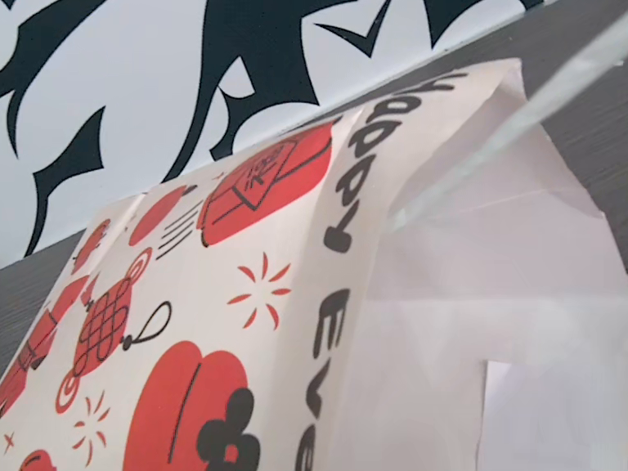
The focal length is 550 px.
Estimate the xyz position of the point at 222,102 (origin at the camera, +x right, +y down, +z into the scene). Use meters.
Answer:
(-0.089, -0.117, 0.535)

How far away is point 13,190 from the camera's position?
1.722ft

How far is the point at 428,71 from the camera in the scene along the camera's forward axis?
0.541 meters

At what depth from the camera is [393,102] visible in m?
0.143

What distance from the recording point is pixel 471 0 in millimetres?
549

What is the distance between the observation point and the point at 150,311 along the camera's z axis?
167 mm

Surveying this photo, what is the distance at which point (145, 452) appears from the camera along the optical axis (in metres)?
0.135

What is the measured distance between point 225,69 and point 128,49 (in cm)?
8.6

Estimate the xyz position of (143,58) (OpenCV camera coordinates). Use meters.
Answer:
(-0.150, -0.144, 0.491)

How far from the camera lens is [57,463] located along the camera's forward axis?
164mm

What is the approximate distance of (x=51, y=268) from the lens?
50.7cm

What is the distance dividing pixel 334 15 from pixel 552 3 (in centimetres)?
20.0

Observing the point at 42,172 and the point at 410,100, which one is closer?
the point at 410,100

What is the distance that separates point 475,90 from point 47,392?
0.168 m

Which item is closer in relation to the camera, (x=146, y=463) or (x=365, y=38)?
(x=146, y=463)

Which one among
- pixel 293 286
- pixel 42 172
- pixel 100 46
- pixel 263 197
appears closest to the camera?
pixel 293 286

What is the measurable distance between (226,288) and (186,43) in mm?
401

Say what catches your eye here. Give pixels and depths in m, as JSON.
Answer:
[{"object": "paper bag", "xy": [171, 410], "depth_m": 0.135}]
